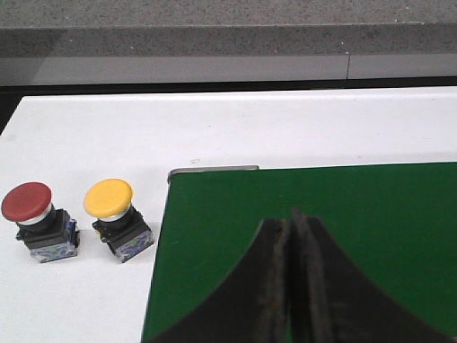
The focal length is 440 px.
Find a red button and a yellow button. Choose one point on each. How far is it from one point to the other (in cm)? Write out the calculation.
Red button: pixel (29, 200), depth ≈ 35.9 cm
Yellow button: pixel (109, 197), depth ≈ 36.1 cm
Difference in the image plane ≈ 6.4 cm
Depth difference = 36.1 − 35.9 = 0.2 cm
Distance = √(difference in the image plane² + depth difference²) = √(6.4² + 0.2²) = 6.4 cm
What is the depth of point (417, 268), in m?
0.321
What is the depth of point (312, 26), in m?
0.493
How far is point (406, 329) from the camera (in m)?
0.065
